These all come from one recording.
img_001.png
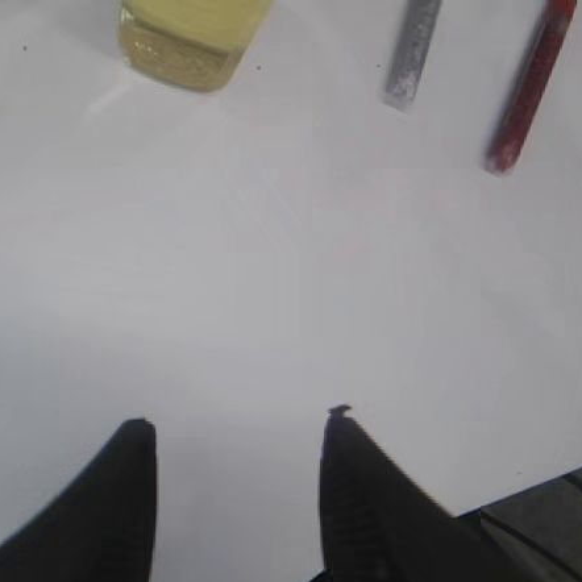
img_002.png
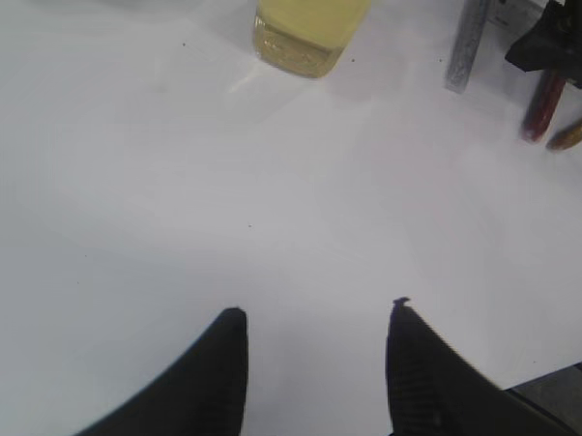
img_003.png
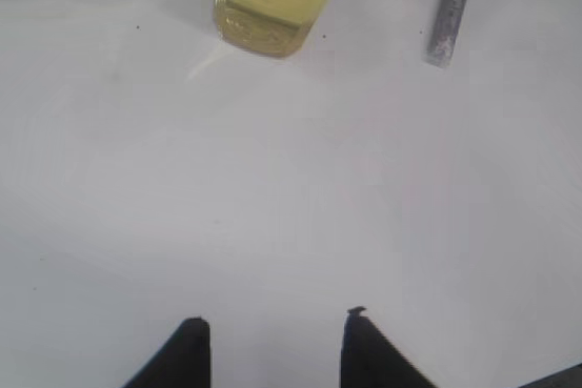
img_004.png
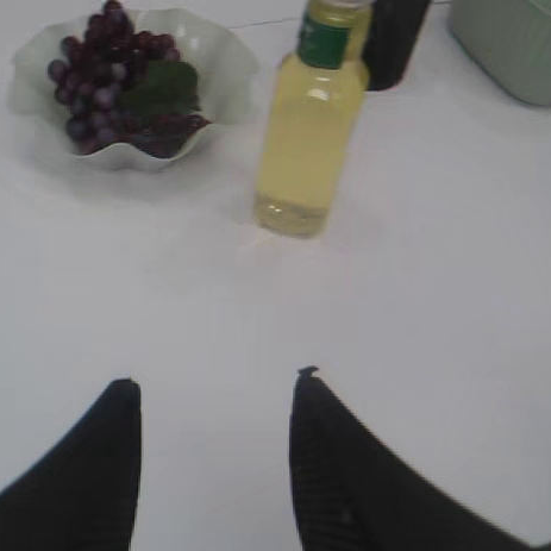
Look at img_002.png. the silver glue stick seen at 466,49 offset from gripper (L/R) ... right: 10.9 cm
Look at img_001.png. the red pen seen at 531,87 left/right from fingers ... right: 16.3 cm
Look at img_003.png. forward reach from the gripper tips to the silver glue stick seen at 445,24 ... 26.3 cm
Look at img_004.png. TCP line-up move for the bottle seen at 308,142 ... right: 6.5 cm and up: 0.9 cm
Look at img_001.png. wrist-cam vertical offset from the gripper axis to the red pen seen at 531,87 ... up: 5.0 cm
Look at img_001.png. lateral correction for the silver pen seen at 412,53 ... right
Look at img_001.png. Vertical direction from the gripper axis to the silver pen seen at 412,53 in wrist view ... up
